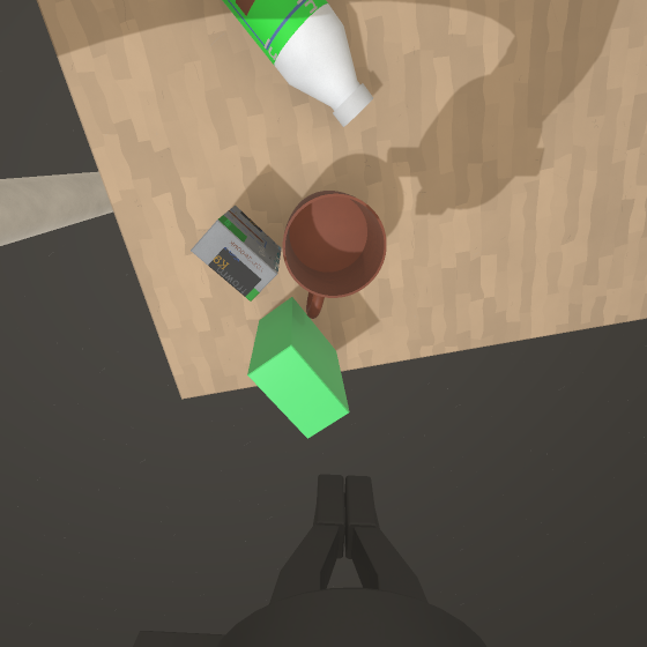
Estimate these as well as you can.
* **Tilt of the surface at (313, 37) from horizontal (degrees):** 3
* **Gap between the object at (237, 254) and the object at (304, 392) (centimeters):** 4
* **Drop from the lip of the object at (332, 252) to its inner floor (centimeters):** 6
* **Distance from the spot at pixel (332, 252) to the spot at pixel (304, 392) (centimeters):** 14
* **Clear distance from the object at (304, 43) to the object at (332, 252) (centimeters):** 5
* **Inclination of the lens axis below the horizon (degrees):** 67
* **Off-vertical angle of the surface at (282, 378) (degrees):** 90
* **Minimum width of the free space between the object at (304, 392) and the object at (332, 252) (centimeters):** 1
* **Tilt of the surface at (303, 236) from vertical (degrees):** 90
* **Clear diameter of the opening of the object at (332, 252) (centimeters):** 8
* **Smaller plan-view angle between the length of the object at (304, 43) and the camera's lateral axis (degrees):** 48
